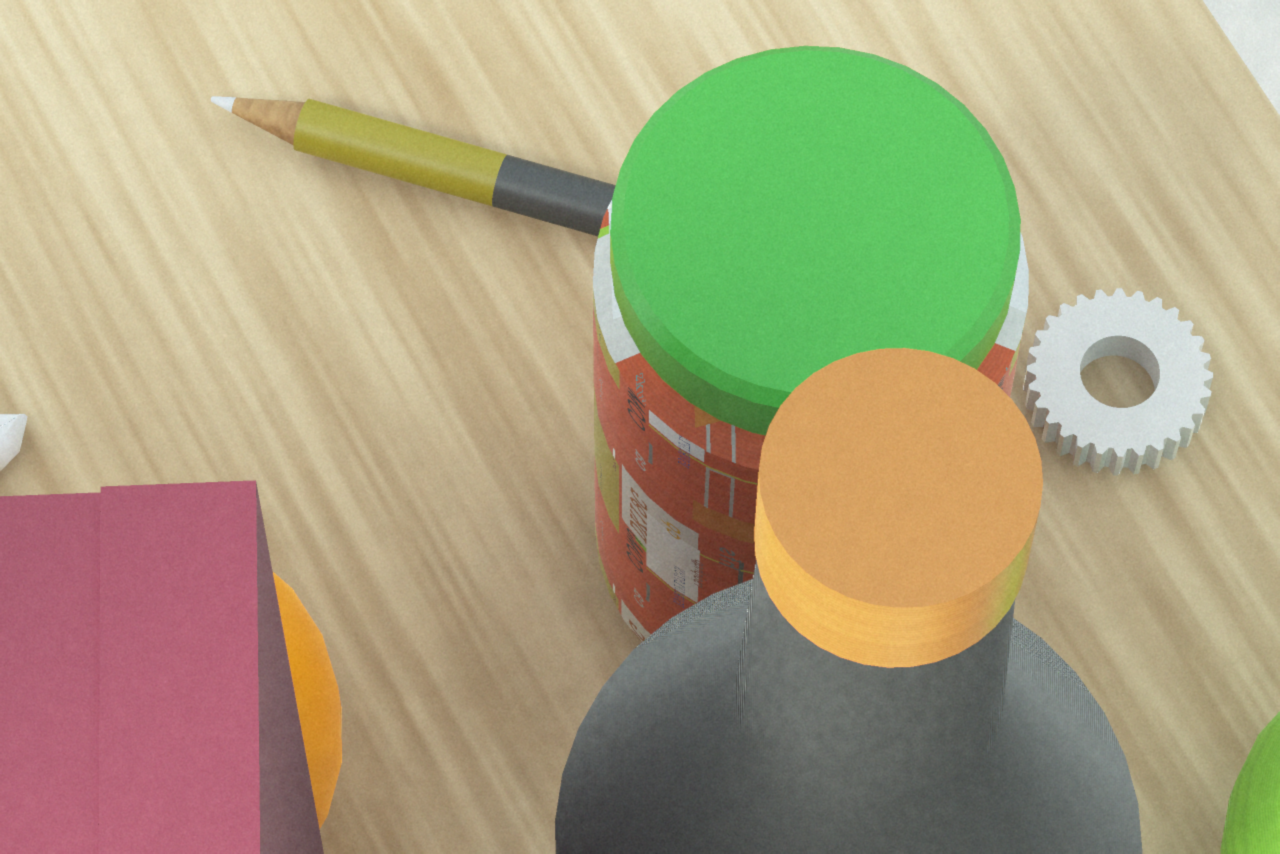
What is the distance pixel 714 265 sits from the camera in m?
0.673

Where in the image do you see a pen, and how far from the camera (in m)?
(431,161), 0.811 m

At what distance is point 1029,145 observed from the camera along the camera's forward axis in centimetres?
82.4

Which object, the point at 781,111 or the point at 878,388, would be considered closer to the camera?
the point at 878,388

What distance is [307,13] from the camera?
835 millimetres

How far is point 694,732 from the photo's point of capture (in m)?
0.534

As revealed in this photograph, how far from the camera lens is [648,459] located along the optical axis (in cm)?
70.2

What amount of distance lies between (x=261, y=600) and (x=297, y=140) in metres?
0.318

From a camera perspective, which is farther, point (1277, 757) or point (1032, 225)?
point (1032, 225)

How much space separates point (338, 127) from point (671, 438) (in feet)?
0.496

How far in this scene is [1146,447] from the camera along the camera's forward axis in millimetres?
790

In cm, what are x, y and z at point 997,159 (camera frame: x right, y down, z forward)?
(5.5, -4.1, 68.2)

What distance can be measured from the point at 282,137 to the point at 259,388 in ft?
0.161

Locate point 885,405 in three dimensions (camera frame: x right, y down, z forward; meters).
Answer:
(0.026, -0.002, 0.470)

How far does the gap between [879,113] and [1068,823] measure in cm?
17.1

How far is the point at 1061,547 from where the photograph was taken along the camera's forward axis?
790mm

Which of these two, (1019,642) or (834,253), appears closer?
(1019,642)

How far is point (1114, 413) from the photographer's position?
792mm
